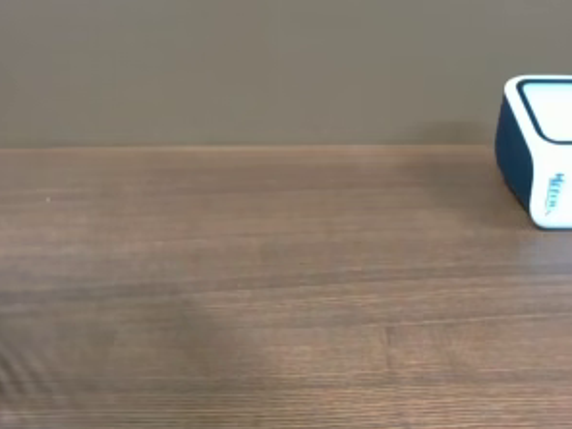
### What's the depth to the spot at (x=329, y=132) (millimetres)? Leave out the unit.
630

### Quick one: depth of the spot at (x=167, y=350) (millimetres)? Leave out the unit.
372

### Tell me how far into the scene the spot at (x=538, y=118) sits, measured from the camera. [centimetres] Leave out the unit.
49.8

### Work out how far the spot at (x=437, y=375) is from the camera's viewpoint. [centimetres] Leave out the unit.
35.2

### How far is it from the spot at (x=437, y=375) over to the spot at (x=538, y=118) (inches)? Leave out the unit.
9.9

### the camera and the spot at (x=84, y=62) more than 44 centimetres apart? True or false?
True.

